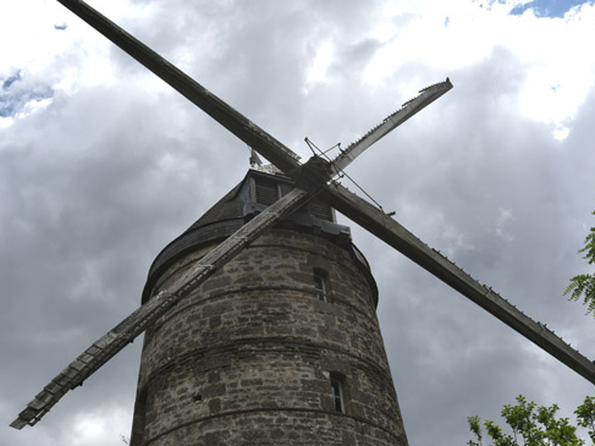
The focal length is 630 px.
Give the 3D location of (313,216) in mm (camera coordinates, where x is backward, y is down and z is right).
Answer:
(-13681, -136, 337)

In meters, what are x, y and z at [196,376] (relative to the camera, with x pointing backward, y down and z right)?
(-11.40, 2.80, -1.85)

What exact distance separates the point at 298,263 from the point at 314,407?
3035mm

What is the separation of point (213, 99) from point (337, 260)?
4409mm

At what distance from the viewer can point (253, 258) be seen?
41.8ft

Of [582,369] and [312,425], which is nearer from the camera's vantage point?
[312,425]

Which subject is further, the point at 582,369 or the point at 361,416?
the point at 582,369

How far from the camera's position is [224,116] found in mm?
13543

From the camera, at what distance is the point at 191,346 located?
1186cm

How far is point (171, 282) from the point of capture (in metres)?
13.6

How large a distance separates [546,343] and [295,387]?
265 inches

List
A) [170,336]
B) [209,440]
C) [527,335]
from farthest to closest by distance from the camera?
1. [527,335]
2. [170,336]
3. [209,440]

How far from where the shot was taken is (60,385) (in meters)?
9.26

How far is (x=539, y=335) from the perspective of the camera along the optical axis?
48.0 feet

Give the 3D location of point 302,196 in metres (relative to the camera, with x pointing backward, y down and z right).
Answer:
(-13.44, -0.58, 0.10)

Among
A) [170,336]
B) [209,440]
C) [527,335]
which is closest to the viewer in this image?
[209,440]

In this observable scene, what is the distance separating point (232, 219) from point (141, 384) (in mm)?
3918

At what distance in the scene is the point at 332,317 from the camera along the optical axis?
1248 centimetres

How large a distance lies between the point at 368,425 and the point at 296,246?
378 centimetres

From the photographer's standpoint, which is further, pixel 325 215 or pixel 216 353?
pixel 325 215

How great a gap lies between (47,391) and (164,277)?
504 cm

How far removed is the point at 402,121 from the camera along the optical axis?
16943 mm

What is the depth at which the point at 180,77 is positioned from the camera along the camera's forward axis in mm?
13299
